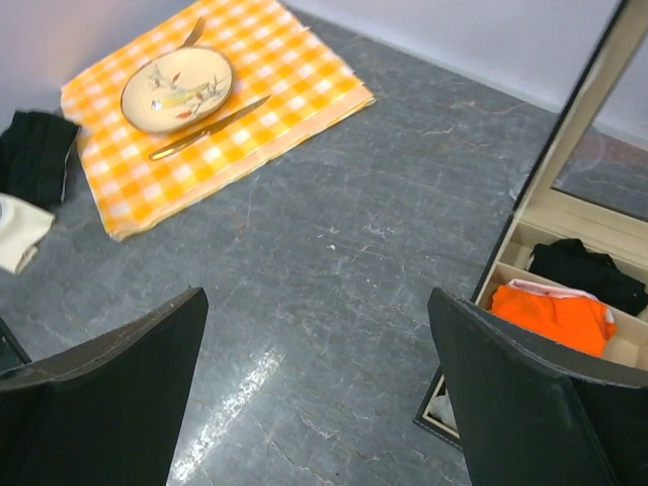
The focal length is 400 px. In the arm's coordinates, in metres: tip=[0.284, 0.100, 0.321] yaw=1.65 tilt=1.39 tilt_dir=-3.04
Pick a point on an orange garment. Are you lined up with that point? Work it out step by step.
Orange garment: at (570, 318)
Going straight down, the gripper lands at: (358, 408)
Offset right in the picture ~ 0.205 m
Offset up in the picture ~ 0.064 m
Picture right, in the arm's axes = (cos(yaw), sin(yaw)) = (cos(1.65), sin(1.65)) = (-0.079, 0.997)
Picture up, in the arm's axes = (-sin(yaw), cos(yaw)) = (-0.997, -0.079)
Move = offset right * picture right + offset up * picture up = 0.205 * (-0.079, 0.997) + 0.064 * (-0.997, -0.079) = (-0.080, 0.199) m
Goal = tip + move = (0.284, 0.100) + (-0.080, 0.199) = (0.204, 0.299) m
Distance to move = sqrt((-0.080)**2 + 0.199**2) = 0.214 m
Lined up (within 0.02 m)? 0.214 >= 0.02, so no
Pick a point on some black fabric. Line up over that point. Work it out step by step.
Black fabric: at (563, 262)
Going straight down, the gripper lands at: (358, 408)
Offset right in the picture ~ 0.219 m
Offset up in the picture ~ 0.124 m
Picture right, in the arm's axes = (cos(yaw), sin(yaw)) = (cos(1.65), sin(1.65)) = (-0.079, 0.997)
Picture up, in the arm's axes = (-sin(yaw), cos(yaw)) = (-0.997, -0.079)
Move = offset right * picture right + offset up * picture up = 0.219 * (-0.079, 0.997) + 0.124 * (-0.997, -0.079) = (-0.141, 0.209) m
Goal = tip + move = (0.284, 0.100) + (-0.141, 0.209) = (0.143, 0.309) m
Distance to move = sqrt((-0.141)**2 + 0.209**2) = 0.252 m
Lined up before moving (within 0.02 m)? 0.252 >= 0.02, so no
